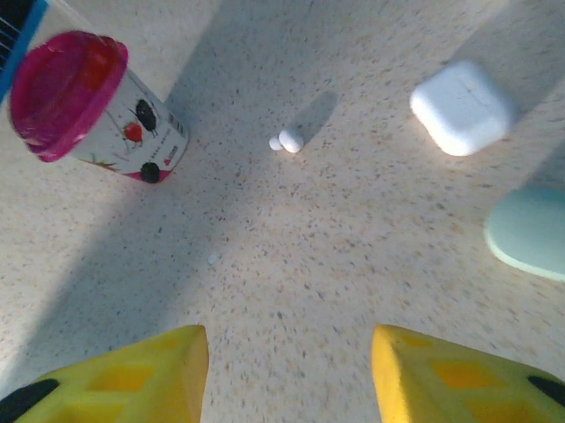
By how much should the gripper move forward to bring its tips level with the small white case located at (462, 107)? Answer in a sentence.
Answer: In the pointing direction, the distance still to close between the jaws and the small white case located at (462, 107) is 0.142 meters.
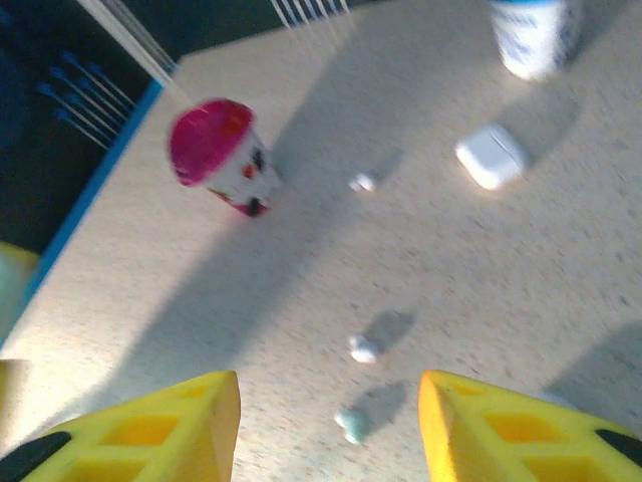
By how much should the gripper move forward to bring its tips level with the pink-lidded cup located at (217, 153)? Answer in a sentence.
Answer: In the pointing direction, the distance still to close between the jaws and the pink-lidded cup located at (217, 153) is 0.297 meters.
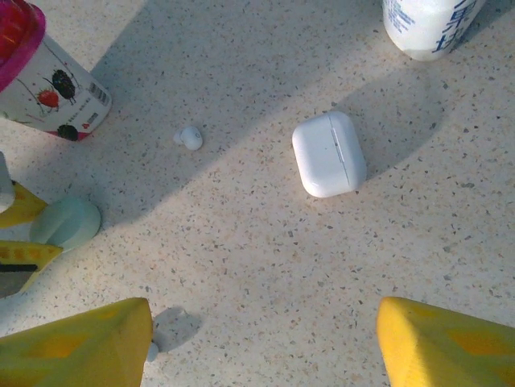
By how much should the gripper move forward to bring its tips level with the white earbud located at (188, 136)? Answer in a sentence.
Answer: In the pointing direction, the distance still to close between the jaws and the white earbud located at (188, 136) is 0.187 meters.
